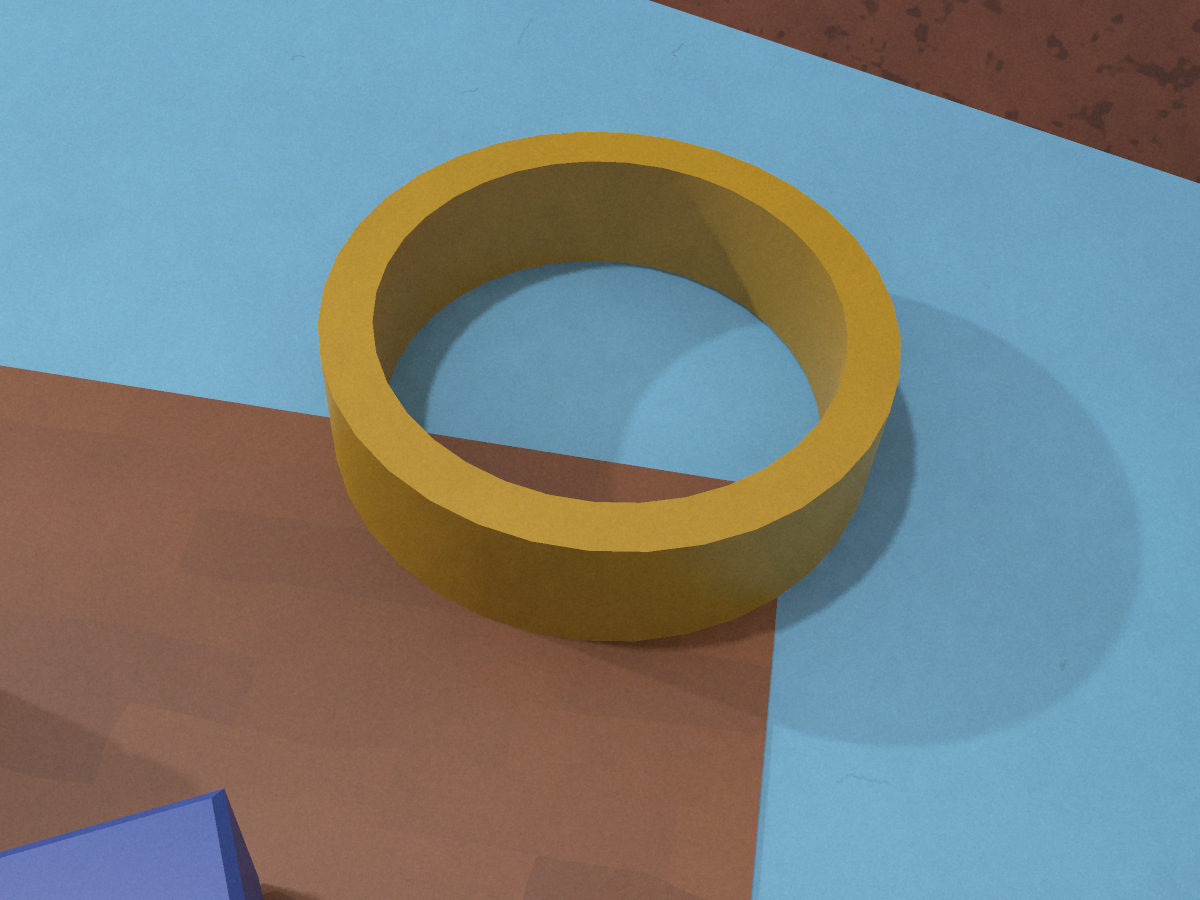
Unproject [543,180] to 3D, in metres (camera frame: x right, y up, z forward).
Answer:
(-0.010, 0.048, 0.239)

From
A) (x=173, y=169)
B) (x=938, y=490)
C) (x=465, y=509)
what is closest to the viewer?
(x=465, y=509)

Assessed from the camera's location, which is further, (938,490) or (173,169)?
(173,169)

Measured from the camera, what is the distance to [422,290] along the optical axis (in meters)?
0.236

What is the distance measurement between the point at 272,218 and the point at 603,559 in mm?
115

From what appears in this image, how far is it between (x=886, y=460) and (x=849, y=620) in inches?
1.34

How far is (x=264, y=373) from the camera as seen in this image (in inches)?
9.24

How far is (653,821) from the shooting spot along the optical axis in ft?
0.609

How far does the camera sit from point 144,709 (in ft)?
0.630

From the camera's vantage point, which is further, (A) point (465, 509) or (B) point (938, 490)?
(B) point (938, 490)

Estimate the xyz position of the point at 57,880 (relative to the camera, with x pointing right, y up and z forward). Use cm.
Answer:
(-5.9, -4.7, 14.6)

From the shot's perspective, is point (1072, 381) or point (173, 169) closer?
point (1072, 381)

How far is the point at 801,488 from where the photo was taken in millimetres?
193

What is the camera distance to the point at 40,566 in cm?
20.6

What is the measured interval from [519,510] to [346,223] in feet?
0.319

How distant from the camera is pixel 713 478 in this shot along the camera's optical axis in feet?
0.736

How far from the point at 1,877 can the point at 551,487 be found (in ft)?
0.339

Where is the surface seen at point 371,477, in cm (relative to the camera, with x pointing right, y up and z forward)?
(-3.4, -0.4, 19.9)

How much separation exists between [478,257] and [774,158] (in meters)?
0.073

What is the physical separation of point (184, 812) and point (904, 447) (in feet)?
0.443

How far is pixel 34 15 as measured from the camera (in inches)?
11.73

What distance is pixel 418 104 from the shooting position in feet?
0.935

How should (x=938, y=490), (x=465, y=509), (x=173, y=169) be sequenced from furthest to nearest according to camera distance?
(x=173, y=169) → (x=938, y=490) → (x=465, y=509)
